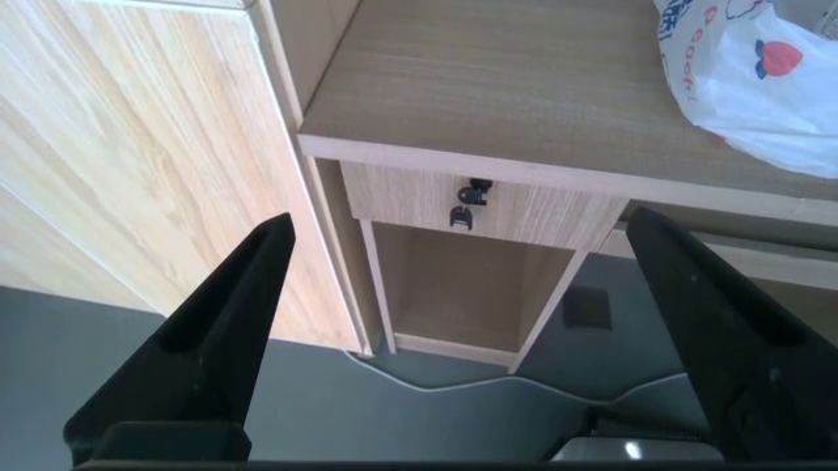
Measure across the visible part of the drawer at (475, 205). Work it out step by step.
Actual span ≈ 26.7 cm
Edges: (348, 187), (613, 226)
Span in pixels = √((613 − 348)² + (226 − 187)²) = 268 px
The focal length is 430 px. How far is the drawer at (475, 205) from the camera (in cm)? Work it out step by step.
Distance from the camera = focal length × actual span ÷ span in pixels = 430 × 26.7 ÷ 268 = 42.8 cm
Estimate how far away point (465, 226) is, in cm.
42.5
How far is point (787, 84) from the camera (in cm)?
28.5
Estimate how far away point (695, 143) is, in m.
0.37
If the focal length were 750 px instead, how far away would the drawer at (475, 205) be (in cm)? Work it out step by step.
Distance from the camera = focal length × actual span ÷ span in pixels = 750 × 26.7 ÷ 268 = 74.7 cm
